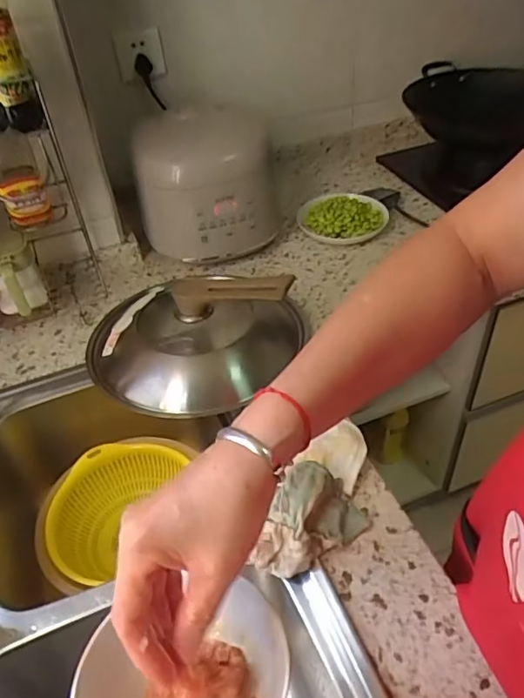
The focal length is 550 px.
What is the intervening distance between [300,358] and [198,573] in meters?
0.13

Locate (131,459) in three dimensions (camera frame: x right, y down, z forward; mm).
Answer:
(-196, 164, 816)

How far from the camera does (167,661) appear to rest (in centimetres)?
29.5

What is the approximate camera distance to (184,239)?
89.1 cm

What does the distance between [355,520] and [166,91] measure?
90.3 centimetres

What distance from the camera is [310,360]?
0.33 m

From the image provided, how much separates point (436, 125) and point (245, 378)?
24.87 inches

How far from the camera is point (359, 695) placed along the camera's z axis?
1.549 feet

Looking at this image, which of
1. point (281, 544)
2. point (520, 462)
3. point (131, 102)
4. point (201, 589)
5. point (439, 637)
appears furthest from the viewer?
point (131, 102)

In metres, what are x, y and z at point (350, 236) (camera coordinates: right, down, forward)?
(0.158, -0.201, 0.975)

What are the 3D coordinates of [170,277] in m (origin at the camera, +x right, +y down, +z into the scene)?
(-0.162, -0.127, 0.965)

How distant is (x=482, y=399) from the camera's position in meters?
1.16

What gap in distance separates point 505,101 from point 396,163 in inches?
9.82

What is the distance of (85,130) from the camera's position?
843mm

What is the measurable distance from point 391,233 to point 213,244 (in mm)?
334

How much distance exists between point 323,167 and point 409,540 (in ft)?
3.00

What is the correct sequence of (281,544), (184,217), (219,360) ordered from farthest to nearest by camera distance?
(184,217), (219,360), (281,544)

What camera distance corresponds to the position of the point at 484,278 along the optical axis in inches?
14.07

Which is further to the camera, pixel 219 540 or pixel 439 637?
pixel 439 637

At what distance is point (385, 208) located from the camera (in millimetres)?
1027

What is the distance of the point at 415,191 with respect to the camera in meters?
1.10

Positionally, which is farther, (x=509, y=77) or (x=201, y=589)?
(x=509, y=77)
